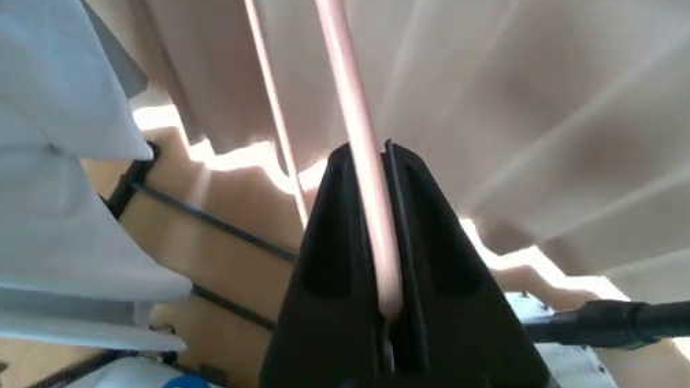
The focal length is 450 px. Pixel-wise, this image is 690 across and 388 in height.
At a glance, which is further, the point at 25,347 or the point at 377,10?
the point at 25,347

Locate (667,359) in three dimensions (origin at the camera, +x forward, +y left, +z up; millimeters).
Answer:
(1031, -739, -380)

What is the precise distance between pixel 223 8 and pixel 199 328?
0.684 meters

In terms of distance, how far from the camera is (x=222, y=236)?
1.018 m

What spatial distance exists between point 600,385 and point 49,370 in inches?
40.30

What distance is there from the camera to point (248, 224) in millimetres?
1028

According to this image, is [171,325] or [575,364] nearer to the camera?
[575,364]

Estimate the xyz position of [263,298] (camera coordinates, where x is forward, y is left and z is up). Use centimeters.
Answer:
(99.7, 18.1, -23.0)

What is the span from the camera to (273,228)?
3.386 ft

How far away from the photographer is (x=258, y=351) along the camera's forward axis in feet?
3.185

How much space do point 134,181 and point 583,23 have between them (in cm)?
94.7

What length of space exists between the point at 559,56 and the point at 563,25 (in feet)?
0.185

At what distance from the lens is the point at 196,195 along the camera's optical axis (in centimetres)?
103.1

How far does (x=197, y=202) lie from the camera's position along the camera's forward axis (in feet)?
3.373

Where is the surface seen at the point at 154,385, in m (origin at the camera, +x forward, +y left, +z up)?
(0.695, 0.296, -0.297)

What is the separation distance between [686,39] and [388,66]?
33.2 cm

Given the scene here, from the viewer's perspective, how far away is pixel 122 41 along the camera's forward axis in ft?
2.314

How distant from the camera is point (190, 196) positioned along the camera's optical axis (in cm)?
103.0

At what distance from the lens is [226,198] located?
1036mm

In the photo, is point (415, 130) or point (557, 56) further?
point (415, 130)

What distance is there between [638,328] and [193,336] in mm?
878
